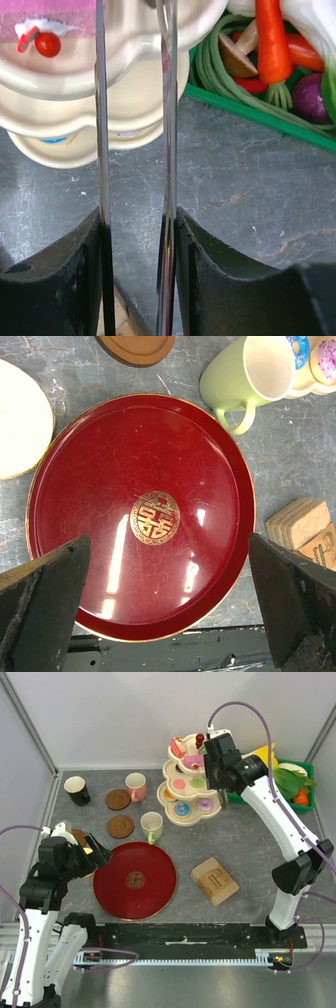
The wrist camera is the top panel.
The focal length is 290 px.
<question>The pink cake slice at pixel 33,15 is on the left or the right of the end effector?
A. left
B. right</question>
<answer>A. left</answer>
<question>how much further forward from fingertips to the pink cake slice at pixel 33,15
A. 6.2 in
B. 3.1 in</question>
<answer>B. 3.1 in</answer>
